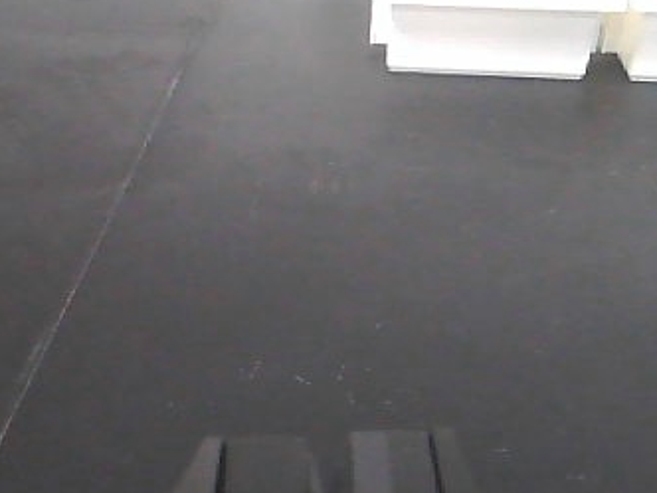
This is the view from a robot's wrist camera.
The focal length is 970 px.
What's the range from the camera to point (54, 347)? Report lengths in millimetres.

383 millimetres.

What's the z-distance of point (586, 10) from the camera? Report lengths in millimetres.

593 millimetres.

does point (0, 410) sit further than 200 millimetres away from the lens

Yes.

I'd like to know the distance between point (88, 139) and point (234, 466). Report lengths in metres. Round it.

0.47 metres.

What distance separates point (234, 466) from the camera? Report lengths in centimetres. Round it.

10 centimetres.

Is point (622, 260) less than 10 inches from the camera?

No.

